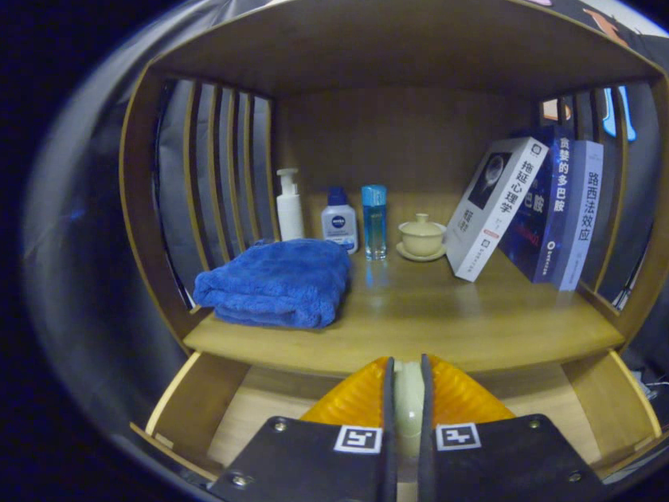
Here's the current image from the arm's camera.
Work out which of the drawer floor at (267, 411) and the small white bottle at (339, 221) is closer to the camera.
drawer floor

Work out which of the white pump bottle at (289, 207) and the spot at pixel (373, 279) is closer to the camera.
spot at pixel (373, 279)

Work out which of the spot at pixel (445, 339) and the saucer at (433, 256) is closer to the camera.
spot at pixel (445, 339)

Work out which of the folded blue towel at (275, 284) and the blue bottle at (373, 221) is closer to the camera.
folded blue towel

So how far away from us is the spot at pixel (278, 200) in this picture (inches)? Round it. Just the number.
18

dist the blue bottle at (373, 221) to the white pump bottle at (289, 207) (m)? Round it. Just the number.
0.16

